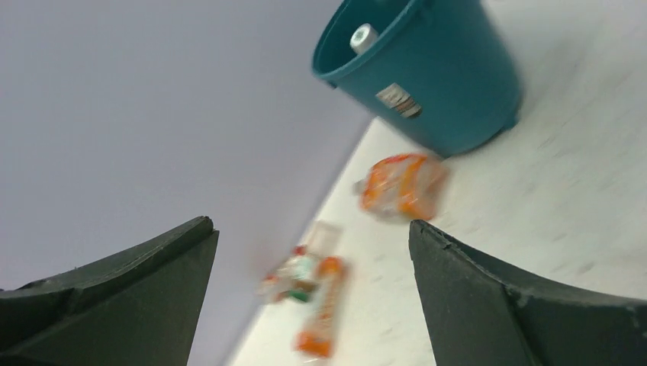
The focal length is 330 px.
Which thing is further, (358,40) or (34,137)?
(34,137)

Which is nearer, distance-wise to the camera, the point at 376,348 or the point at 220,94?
the point at 376,348

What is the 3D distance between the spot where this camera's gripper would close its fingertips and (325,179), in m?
0.670

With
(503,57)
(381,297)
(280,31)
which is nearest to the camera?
(503,57)

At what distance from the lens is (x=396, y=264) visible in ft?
1.817

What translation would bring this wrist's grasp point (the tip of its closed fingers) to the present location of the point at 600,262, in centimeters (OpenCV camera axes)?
(30.2, 6.4, 19.8)

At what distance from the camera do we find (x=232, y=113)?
68.6 cm

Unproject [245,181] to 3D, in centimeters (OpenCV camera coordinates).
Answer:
(-16.8, -1.3, 72.9)

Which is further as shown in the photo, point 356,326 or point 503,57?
point 356,326

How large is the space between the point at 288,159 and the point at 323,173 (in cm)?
10.1

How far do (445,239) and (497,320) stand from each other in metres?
0.041

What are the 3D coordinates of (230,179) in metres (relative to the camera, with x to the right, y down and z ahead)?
(-0.196, -0.016, 0.714)

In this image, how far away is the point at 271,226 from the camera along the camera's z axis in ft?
2.560

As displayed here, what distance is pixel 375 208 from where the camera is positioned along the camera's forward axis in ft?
1.934

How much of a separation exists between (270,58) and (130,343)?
2.264 ft

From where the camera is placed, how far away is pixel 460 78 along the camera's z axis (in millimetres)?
430

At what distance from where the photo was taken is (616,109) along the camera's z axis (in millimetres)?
409

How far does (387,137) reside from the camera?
0.749 metres

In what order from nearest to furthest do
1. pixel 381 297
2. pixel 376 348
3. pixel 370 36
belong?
pixel 370 36 → pixel 376 348 → pixel 381 297

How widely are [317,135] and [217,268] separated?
382mm

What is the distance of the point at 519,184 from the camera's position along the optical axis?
45.8 centimetres

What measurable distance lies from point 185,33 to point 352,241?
0.514 metres

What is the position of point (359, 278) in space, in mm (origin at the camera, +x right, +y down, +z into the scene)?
(69, 167, 602)

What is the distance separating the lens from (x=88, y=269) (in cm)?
8.5

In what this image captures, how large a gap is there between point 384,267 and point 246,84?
1.496 feet

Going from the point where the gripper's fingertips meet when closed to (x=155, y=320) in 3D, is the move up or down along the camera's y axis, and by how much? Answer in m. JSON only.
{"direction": "down", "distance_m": 0.023}

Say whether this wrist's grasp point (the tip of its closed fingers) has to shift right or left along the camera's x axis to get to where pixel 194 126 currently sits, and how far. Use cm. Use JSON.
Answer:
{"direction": "left", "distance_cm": 24.9}
